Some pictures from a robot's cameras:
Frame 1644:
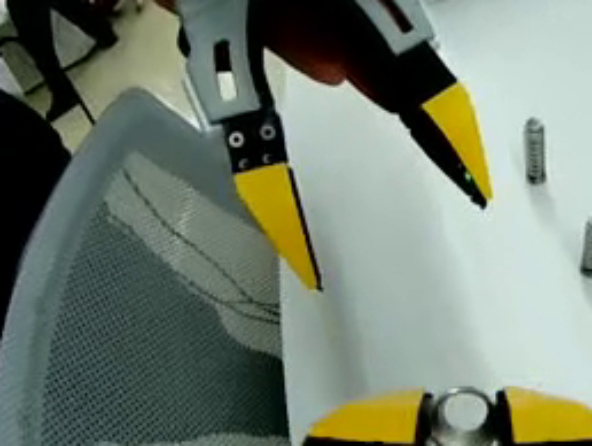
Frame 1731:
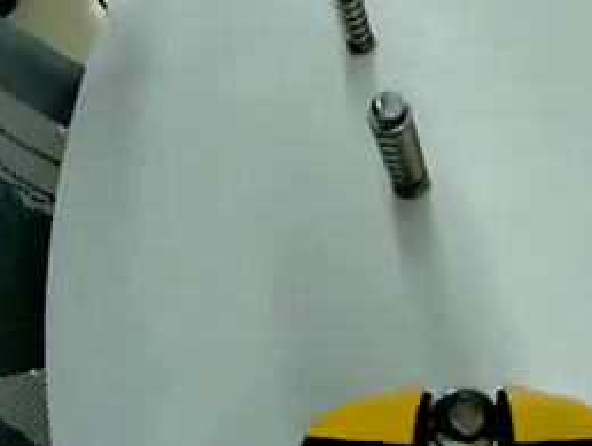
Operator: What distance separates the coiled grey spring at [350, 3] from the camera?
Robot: 21.3 centimeters
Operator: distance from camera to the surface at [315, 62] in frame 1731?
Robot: 25.1 centimeters
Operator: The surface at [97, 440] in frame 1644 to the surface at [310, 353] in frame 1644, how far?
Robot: 16.2 centimeters
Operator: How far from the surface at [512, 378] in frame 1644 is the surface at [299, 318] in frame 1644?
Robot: 15.4 centimeters
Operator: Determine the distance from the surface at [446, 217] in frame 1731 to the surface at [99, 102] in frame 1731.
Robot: 24.4 centimeters
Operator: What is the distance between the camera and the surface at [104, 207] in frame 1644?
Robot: 33.3 centimeters
